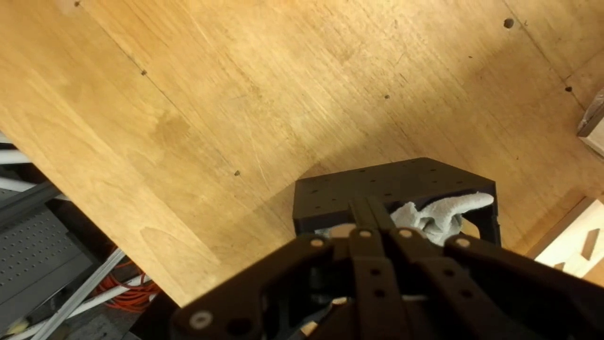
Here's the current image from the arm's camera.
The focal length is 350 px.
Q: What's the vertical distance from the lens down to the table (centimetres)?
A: It's 35.2 cm up.
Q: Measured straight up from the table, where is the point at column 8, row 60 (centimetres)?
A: It's 0.0 cm up.
